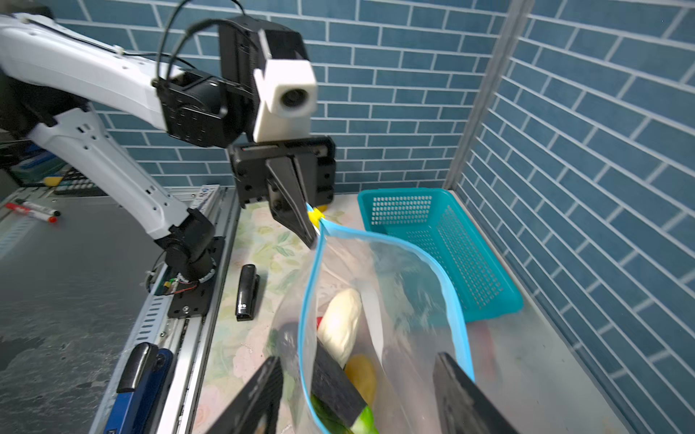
Of the spot at pixel 140,337 and the spot at pixel 188,106, nearest the camera position is the spot at pixel 188,106.
The range from the camera to the spot at pixel 80,68 is 24.5 cm.
The 3D distance between the spot at pixel 81,332 and the spot at pixel 188,106 comes to 48.6 cm.
Between the spot at pixel 269,90 and the spot at pixel 81,332, the object deeper in the scene is the spot at pixel 81,332.
